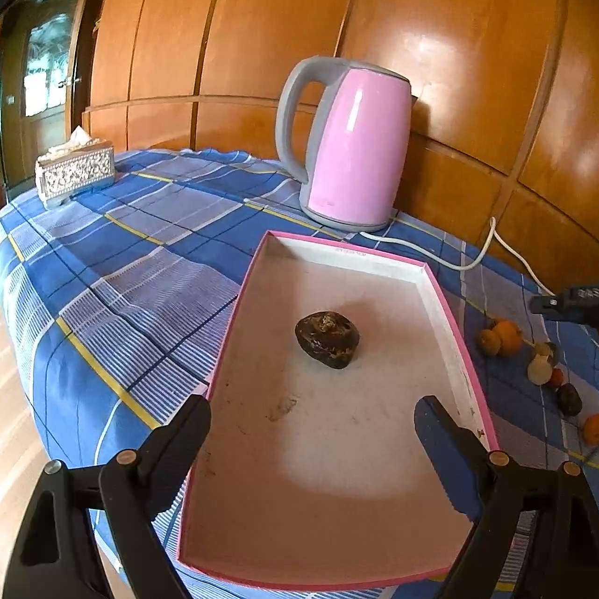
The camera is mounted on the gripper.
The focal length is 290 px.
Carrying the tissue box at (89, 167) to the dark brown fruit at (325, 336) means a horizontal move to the right in the frame.
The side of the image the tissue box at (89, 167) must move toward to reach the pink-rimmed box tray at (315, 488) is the right.
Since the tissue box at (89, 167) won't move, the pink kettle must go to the left in the image to meet it.
